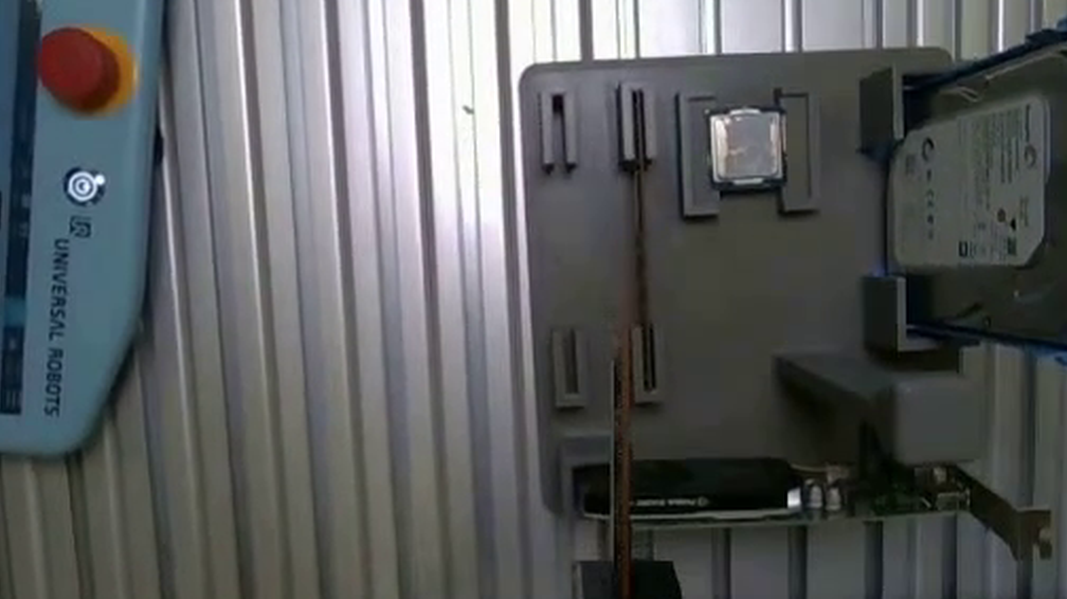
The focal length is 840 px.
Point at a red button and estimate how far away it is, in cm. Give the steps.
Location: (77, 68)
Opposite edges: (51, 94), (102, 43)
Apparent size = √((102 − 51)² + (94 − 43)²) = 72 px
Actual size ≈ 2.9 cm
Depth = focal length × actual size ÷ apparent size = 840 × 2.9 ÷ 72 = 33.8 cm
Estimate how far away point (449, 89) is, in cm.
39.6
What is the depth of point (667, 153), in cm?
39.2
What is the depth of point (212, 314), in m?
0.401
